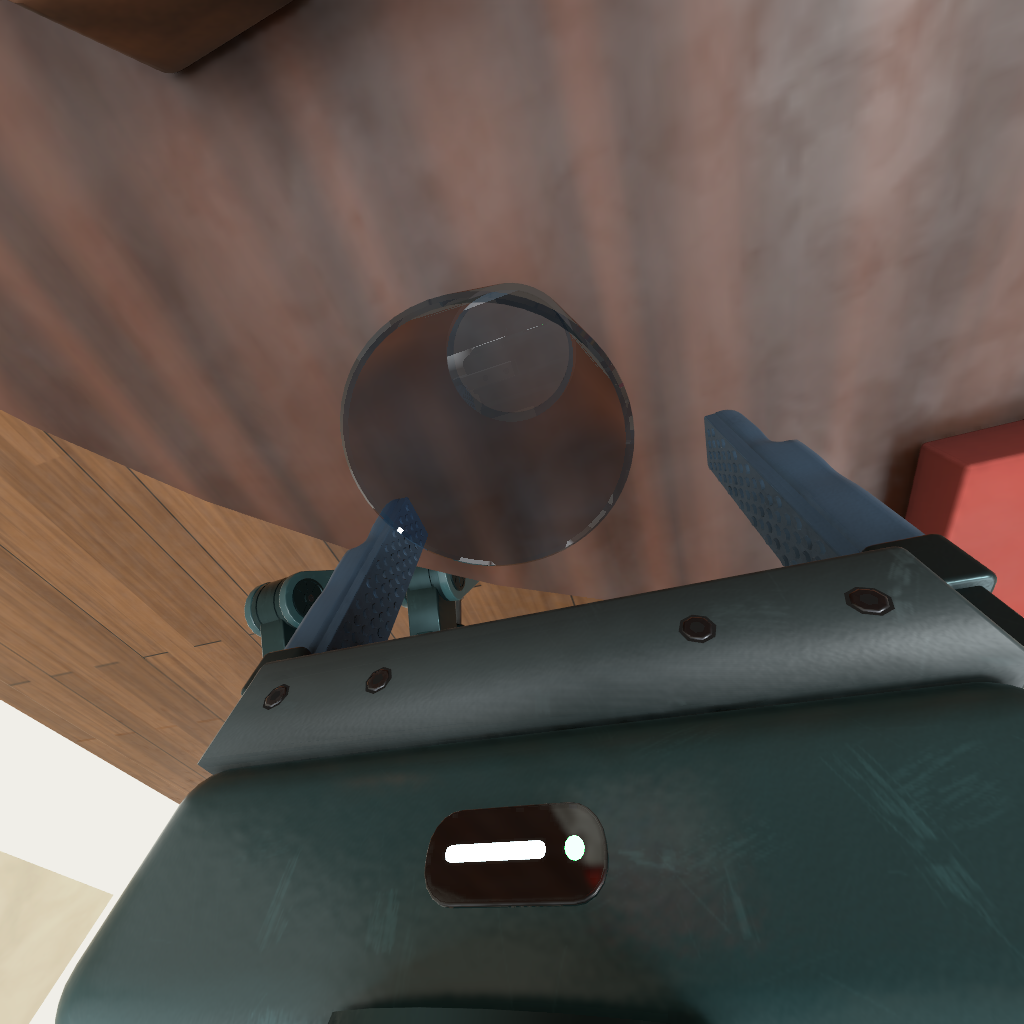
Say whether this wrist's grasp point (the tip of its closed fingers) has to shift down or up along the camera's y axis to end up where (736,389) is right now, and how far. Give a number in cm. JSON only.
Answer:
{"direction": "up", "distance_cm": 4.3}

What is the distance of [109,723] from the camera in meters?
1.885

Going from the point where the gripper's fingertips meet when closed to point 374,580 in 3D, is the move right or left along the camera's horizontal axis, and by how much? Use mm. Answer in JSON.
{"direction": "left", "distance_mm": 57}

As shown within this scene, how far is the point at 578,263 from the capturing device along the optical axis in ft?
0.508

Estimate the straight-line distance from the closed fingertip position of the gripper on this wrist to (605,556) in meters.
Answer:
0.098

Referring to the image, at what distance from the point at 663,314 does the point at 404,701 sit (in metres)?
0.168

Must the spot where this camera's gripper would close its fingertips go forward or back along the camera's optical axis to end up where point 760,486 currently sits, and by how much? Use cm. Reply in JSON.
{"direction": "back", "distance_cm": 5.2}

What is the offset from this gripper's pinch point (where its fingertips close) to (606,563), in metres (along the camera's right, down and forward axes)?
(0.041, 0.042, 0.084)

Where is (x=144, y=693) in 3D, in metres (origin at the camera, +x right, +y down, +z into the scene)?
(-1.577, 0.779, 1.724)

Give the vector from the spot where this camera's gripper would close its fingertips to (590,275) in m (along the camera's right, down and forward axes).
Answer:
(0.016, -0.081, 0.005)

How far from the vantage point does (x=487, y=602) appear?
4.284 feet

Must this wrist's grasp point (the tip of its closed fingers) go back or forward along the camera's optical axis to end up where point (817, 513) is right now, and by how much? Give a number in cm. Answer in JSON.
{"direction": "back", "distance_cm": 6.8}

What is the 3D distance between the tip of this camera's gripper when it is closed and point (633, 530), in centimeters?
9.0

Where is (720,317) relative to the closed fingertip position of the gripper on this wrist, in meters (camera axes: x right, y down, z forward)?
(0.070, -0.067, 0.011)

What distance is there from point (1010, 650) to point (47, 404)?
1.085 ft

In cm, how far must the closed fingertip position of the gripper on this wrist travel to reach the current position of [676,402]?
7.7

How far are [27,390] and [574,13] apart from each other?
28.1cm

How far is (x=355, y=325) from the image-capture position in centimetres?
17.1

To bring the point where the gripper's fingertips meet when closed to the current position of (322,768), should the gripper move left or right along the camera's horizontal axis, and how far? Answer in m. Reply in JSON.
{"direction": "left", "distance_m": 0.041}

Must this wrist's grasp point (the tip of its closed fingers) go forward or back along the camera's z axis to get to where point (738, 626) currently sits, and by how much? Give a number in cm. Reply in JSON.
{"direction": "back", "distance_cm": 9.8}
